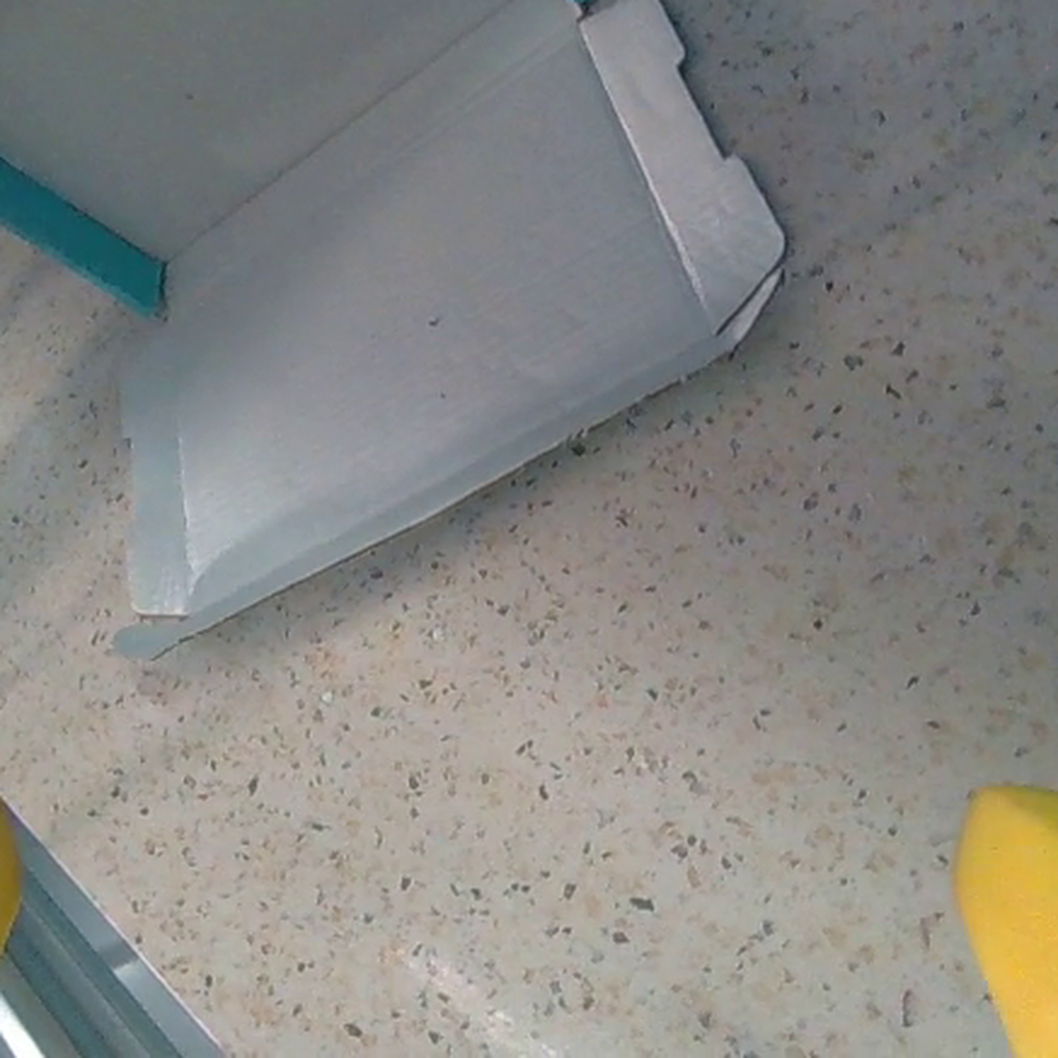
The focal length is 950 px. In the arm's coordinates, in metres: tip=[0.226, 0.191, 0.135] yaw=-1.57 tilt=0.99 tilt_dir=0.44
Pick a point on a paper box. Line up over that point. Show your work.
Paper box: pixel (417, 357)
Going straight down, the gripper lands at: (820, 858)
Offset right in the picture ≈ -0.101 m
Offset up in the picture ≈ 0.147 m
Picture right, in the arm's axes = (cos(yaw), sin(yaw)) = (cos(-1.57), sin(-1.57)) = (0.001, -1.000)
Picture up, in the arm's axes = (-sin(yaw), cos(yaw)) = (1.000, 0.001)
Move = offset right × picture right + offset up × picture up = -0.101 × (0.001, -1.000) + 0.147 × (1.000, 0.001) = (0.147, 0.101) m
New position = tip + move = (0.226, 0.191) + (0.147, 0.101) = (0.373, 0.292) m
Distance to move = √(0.147² + 0.101²) = 0.178 m
Already lined up (within 0.02 m)? 0.178 ≥ 0.02, so no
